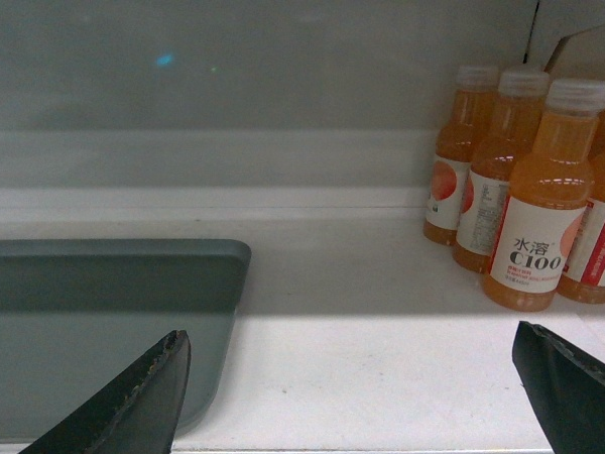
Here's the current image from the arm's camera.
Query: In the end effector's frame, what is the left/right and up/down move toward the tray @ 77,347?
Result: Shift 0.20 m left and 0.16 m down.
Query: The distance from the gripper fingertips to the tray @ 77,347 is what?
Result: Distance is 0.30 m.
